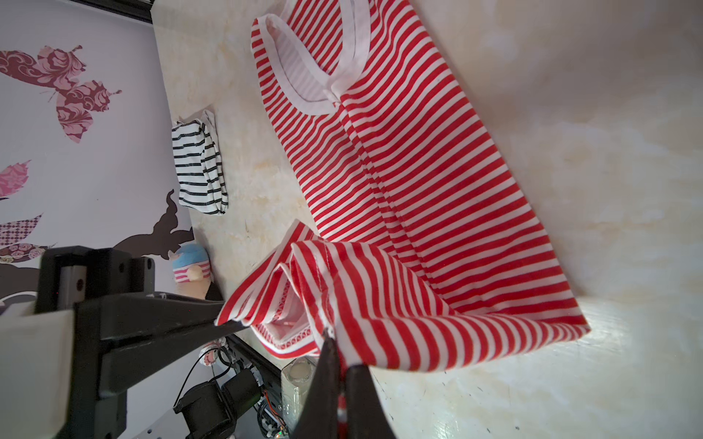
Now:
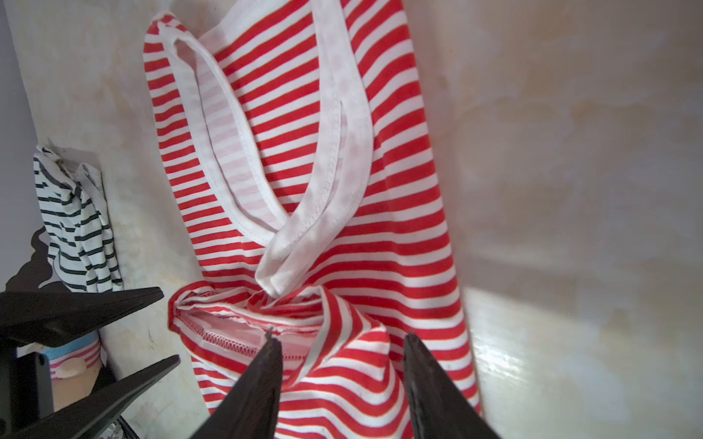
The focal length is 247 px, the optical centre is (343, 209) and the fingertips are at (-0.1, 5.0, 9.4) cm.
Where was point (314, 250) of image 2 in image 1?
[352, 77]
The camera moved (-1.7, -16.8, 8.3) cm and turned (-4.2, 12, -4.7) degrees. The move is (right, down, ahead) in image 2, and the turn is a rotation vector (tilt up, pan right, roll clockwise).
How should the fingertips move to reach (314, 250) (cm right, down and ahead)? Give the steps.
Match in image 1: (352, 77)
Lens distortion: small
With the camera's turn undone = (352, 77) rotated by (4.2, -12, 4.7) degrees = (311, 50)
Shift in y = 50 - 250 = -200 px
Pixels from centre = 50 - 209 = -159 px
Depth = (focal length * move down - pixels from centre * move ahead) / shift = (247 * (-16.8) - (-159) * 8.3) / (-200) = (-4149.6 - (-1319.7)) / (-200) = -2829.9 / (-200) = 14.1 cm
Right of the camera ~ -1.7 cm
Down from the camera ~ 2.2 cm
Offset = (right, down, depth) - fingertips = (-1.7, 2.2, 14.1) - (-0.1, 5.0, 9.4) = (-1.6, -2.8, 4.7) cm
Is that point where the fingertips would close? no
